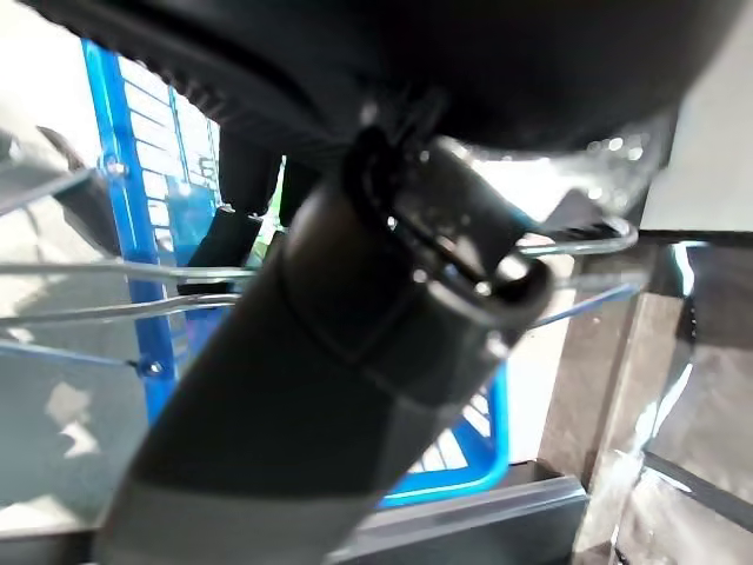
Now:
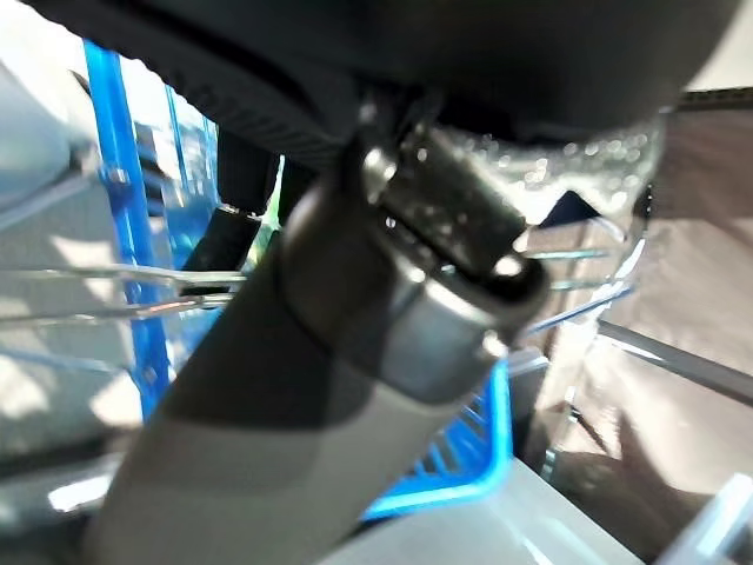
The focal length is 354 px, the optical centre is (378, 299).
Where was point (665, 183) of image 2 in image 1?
[710, 308]
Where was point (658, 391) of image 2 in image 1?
[717, 544]
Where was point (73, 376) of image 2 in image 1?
[89, 471]
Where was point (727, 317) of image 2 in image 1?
out of view
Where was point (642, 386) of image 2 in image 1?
[700, 536]
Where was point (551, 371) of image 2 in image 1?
[590, 506]
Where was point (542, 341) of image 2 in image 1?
[580, 470]
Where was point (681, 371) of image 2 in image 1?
[743, 523]
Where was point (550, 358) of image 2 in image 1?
[588, 491]
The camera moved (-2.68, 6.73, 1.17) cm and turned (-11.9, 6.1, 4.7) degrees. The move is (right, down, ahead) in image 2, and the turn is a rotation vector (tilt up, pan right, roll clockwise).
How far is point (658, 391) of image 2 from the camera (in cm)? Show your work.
Match in image 1: (717, 544)
Lens distortion: too large to triangulate
Depth by eye ≈ 88.8 cm
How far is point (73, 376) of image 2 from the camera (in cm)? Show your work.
Match in image 1: (89, 471)
Lens distortion: small
With the camera's turn undone = (89, 471) rotated by (11.9, -6.1, -4.7) degrees = (62, 423)
Shift in y = 423 - 376 = 47 px
Pixels from centre = 423 - 299 = 124 px
Depth = (focal length * move down - pixels from centre * move ahead) / shift = (354 * 6.73 - 124 * 1.17) / 47 = (2382.42 - 145.08) / 47 = 2237.34 / 47 = 47.6 cm
